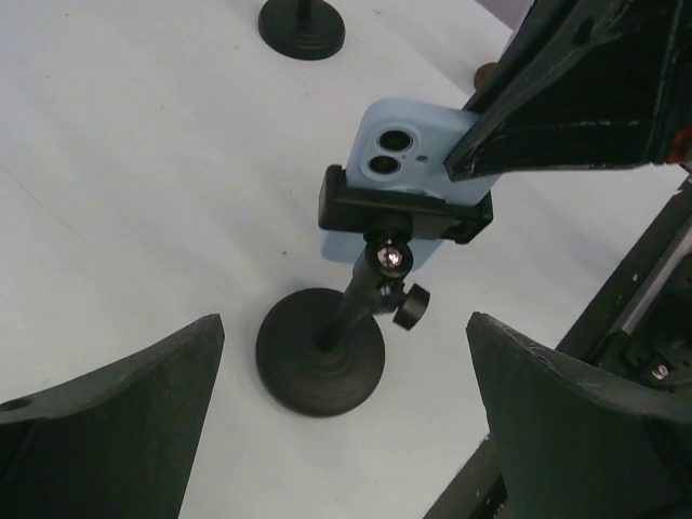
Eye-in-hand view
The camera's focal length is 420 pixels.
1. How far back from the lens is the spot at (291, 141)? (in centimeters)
47
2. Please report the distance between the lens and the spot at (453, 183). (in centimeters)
22
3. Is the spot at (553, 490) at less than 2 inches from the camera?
No.
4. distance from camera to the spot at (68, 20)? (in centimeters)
48
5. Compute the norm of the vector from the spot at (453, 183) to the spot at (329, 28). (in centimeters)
42
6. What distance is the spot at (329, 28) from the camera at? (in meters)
0.54
